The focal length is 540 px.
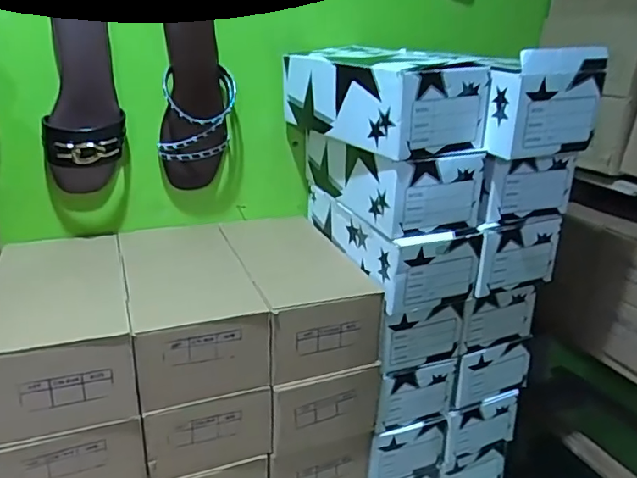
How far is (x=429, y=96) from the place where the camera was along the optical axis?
1.821 ft

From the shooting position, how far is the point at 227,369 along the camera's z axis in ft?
1.898

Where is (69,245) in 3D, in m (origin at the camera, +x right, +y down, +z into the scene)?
(-0.324, 0.008, 0.698)

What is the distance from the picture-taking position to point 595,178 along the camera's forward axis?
0.858 meters

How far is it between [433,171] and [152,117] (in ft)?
1.221

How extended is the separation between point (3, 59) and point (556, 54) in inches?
24.55

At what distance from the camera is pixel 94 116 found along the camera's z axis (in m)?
0.669

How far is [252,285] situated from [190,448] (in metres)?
0.192

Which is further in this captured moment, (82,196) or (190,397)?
(82,196)

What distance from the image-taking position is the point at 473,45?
910 millimetres

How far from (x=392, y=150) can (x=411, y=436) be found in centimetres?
40.1

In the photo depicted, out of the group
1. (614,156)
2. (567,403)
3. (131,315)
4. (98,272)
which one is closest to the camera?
(131,315)

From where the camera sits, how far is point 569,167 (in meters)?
0.665

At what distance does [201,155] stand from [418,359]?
1.283 ft

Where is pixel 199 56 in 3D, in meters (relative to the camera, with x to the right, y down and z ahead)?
(-0.155, -0.237, 0.696)

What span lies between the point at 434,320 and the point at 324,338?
15.4 centimetres

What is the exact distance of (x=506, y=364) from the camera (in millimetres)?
763

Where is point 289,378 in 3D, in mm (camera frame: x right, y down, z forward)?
(-33, 159, 610)

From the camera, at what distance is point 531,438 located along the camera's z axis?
116.7cm

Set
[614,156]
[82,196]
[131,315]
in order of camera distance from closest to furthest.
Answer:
[131,315] < [82,196] < [614,156]

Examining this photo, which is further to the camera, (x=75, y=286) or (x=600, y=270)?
(x=600, y=270)

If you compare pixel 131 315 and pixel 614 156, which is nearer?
pixel 131 315

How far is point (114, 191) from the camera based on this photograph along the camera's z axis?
0.734 m
